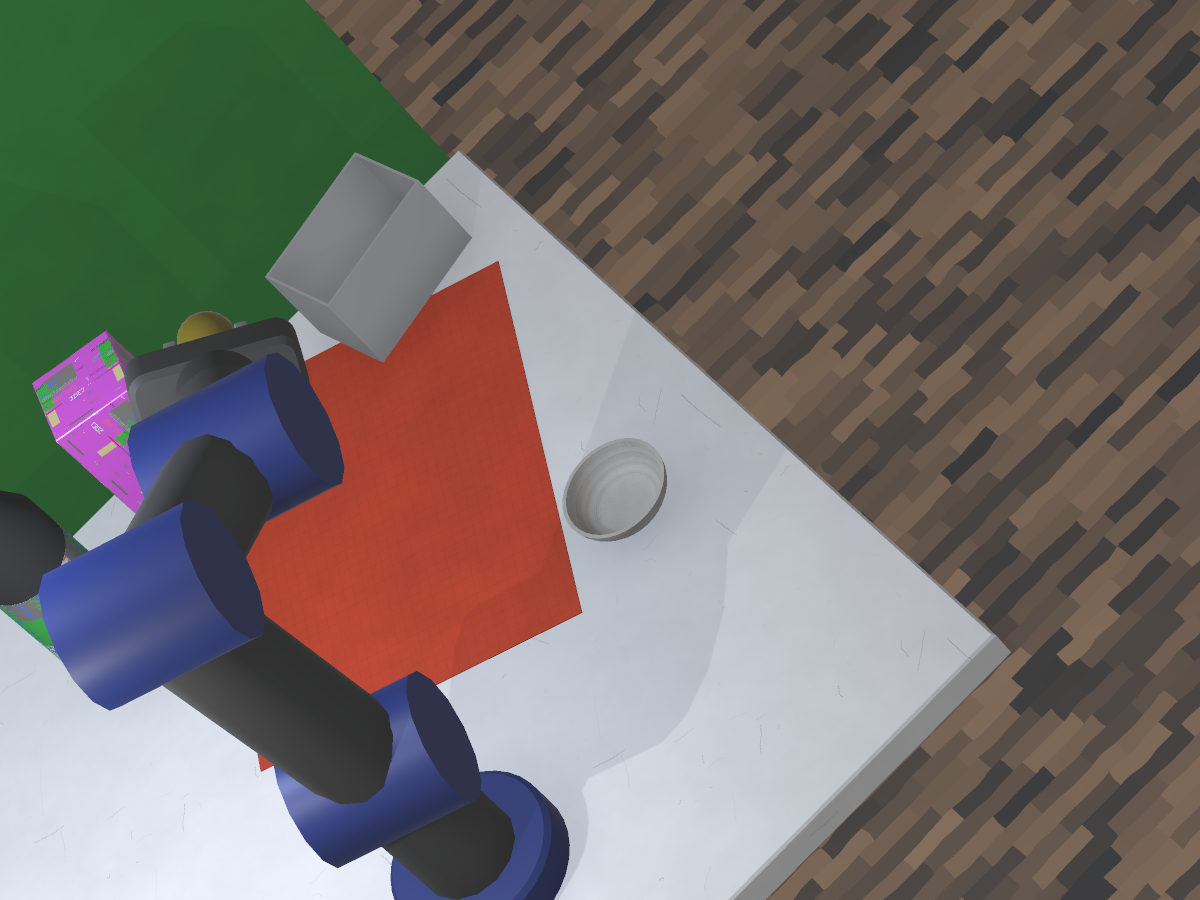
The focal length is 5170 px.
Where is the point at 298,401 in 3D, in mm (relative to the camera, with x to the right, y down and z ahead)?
(-201, -32, 3445)

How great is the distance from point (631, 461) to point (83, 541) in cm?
49.9

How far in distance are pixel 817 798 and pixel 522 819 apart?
21.8 centimetres

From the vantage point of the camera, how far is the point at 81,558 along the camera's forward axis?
3.316 m

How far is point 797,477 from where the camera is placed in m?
3.732

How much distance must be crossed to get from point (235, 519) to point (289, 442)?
6.8cm

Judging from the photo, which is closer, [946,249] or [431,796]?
[431,796]

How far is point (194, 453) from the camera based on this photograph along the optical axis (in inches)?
133.56

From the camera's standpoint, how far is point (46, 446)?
445.7cm

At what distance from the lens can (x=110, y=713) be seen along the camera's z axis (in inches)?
155.24

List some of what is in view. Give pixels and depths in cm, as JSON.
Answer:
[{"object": "bin", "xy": [369, 257], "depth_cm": 394.4}]

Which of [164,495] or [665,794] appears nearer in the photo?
[164,495]

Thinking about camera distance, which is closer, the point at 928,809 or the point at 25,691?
the point at 25,691

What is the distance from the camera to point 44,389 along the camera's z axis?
3.877 m

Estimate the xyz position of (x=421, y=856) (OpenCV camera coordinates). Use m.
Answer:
(-0.124, 0.282, 3.589)

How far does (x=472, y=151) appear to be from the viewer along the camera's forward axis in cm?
496.2

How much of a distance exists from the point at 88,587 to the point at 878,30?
167.5cm

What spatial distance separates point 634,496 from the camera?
12.443ft
